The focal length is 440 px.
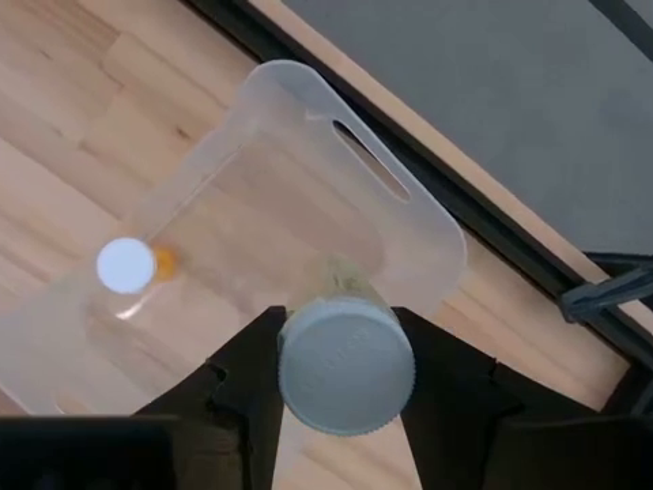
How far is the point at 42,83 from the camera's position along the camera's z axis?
25.5 centimetres

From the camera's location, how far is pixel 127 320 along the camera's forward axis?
266mm

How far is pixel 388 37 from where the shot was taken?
1.15m

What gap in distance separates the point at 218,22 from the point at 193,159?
0.281 feet

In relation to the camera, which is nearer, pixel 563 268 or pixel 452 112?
pixel 563 268

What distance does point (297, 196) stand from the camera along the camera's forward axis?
0.29m

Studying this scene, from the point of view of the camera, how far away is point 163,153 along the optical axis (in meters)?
0.27

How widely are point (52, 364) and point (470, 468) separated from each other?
270mm

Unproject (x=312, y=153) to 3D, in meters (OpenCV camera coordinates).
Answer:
(-0.010, -0.060, 0.288)

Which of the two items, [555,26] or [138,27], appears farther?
[555,26]

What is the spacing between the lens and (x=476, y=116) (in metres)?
1.19

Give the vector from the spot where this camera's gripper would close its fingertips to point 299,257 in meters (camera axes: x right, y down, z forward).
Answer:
(-0.022, -0.010, 0.177)

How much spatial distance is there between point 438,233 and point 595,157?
1198mm

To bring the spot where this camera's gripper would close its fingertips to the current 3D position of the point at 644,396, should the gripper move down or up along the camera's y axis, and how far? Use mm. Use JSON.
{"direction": "down", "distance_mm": 90}

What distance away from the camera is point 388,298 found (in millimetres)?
299

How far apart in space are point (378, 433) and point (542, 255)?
16.2 centimetres

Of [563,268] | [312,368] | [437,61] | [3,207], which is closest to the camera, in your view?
[312,368]

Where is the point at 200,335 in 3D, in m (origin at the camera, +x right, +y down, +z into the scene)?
(-0.080, 0.057, 0.275)

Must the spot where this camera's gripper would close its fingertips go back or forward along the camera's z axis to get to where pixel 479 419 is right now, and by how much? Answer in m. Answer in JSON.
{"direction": "back", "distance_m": 0.045}

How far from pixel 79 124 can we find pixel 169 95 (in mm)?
57

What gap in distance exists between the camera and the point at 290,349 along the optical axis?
0.08 m

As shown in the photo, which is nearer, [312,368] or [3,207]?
[312,368]

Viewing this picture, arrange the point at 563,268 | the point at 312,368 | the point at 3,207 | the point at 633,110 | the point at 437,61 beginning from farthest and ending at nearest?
the point at 633,110 → the point at 437,61 → the point at 563,268 → the point at 3,207 → the point at 312,368

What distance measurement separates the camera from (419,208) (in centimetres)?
24.0

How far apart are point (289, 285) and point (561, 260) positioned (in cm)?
18.4

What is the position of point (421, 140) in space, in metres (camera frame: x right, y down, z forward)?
(0.063, -0.070, 0.299)

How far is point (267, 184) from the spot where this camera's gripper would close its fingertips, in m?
0.19
